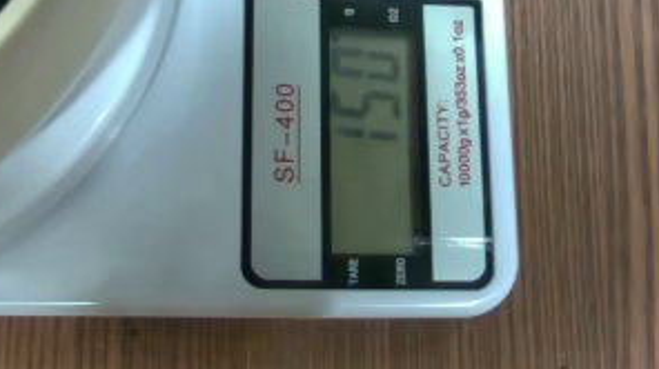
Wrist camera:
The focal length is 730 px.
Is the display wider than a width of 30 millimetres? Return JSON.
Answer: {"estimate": false}
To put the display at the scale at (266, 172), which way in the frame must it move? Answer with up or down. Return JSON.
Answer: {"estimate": "down"}
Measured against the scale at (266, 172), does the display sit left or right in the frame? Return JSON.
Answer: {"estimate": "right"}
